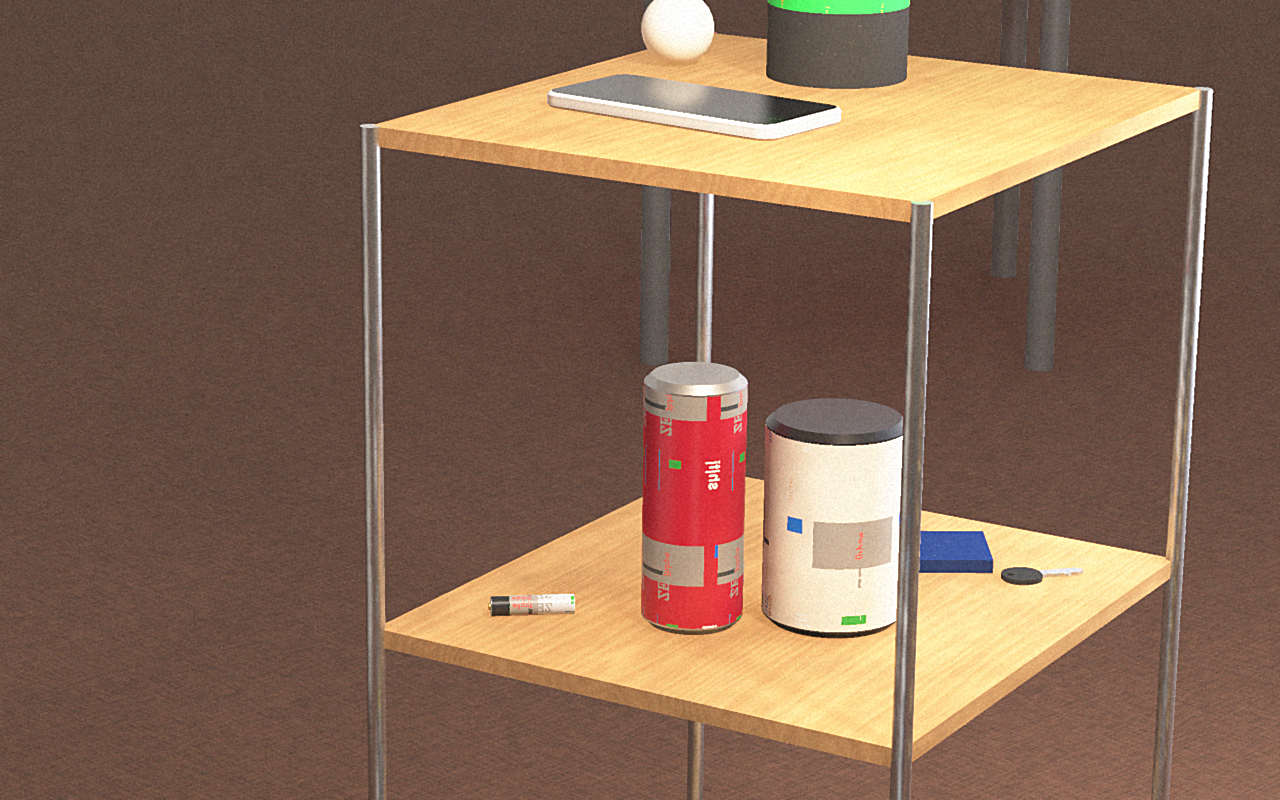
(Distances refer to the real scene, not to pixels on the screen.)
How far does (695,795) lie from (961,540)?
0.982 ft

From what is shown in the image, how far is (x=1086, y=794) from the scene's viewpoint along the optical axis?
219.1 centimetres

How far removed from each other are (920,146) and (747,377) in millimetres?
1593

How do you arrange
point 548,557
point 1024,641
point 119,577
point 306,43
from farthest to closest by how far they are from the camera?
point 306,43
point 119,577
point 548,557
point 1024,641

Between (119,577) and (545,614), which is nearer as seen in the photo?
(545,614)

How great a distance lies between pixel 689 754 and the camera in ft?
6.605

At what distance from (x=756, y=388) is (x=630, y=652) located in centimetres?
148.8

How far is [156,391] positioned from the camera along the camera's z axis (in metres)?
3.103

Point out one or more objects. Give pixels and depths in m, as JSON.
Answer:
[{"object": "key", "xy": [1034, 574], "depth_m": 1.776}, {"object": "tile", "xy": [954, 552], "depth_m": 1.796}]

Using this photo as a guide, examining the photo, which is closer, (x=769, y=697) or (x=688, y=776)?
(x=769, y=697)

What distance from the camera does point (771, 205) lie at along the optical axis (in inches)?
153.84

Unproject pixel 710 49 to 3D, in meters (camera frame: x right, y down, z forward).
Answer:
(0.040, -0.197, 1.838)

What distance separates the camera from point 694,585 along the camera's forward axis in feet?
5.495

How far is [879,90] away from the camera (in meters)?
1.725

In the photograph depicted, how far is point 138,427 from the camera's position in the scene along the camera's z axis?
298.8 centimetres

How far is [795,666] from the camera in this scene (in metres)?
1.645

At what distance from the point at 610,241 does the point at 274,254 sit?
0.382 m

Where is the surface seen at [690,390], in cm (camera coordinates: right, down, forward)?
(2.5, -0.5, 164.8)
